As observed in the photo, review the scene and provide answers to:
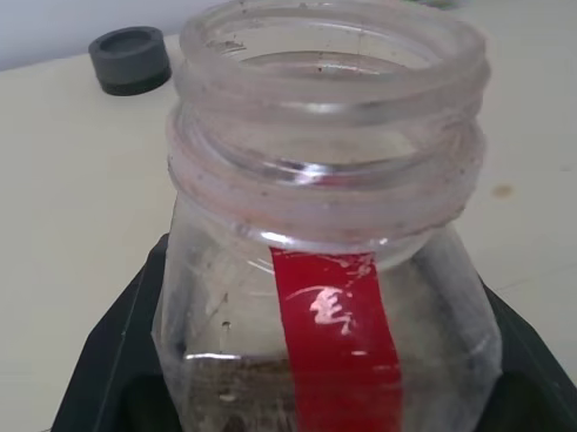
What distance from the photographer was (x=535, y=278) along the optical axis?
0.717ft

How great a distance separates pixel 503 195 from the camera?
0.24 m

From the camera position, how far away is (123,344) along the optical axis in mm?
66

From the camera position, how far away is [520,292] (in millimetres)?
213

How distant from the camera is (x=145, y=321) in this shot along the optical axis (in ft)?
0.23

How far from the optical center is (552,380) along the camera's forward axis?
7.0 centimetres

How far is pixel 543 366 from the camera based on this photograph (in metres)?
0.07

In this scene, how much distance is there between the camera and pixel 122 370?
0.204 feet
